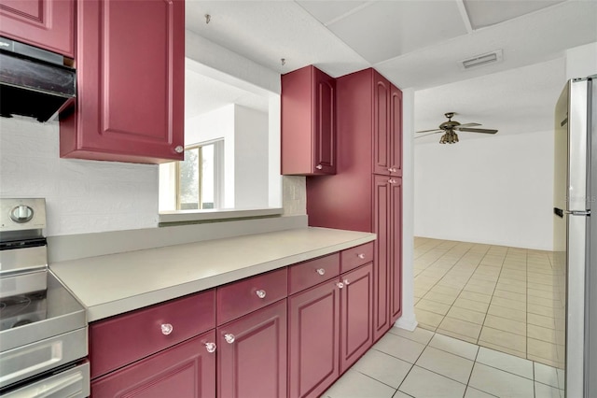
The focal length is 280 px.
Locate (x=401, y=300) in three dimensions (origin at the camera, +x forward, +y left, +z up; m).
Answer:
(2.55, -0.94, -0.92)

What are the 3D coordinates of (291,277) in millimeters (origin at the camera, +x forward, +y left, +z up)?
(1379, 34, -382)

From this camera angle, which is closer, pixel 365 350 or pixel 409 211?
pixel 365 350

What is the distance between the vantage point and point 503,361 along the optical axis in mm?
2045

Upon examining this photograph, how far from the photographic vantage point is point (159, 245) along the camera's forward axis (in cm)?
152

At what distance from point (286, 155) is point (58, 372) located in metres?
1.85

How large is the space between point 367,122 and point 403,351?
177 cm

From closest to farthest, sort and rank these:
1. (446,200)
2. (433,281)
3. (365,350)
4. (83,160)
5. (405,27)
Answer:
(83,160) < (405,27) < (365,350) < (433,281) < (446,200)

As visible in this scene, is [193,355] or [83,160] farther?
[83,160]

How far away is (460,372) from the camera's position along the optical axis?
1.91 m

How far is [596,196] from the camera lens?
3.80 ft

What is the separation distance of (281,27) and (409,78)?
4.12 feet

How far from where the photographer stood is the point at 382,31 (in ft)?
5.50

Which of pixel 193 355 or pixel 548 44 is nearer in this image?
pixel 193 355

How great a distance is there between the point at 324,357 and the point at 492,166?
6.31 metres

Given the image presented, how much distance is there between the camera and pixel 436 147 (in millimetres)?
6887

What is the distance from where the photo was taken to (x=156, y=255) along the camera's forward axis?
52.6 inches

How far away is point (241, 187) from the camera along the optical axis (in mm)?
3684

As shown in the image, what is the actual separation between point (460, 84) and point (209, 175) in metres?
3.32

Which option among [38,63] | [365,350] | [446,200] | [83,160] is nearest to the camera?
[38,63]

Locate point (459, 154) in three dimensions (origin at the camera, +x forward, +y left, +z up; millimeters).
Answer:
(6566, -3755, 1034)

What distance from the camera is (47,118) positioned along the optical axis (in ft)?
3.68

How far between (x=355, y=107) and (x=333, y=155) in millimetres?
414
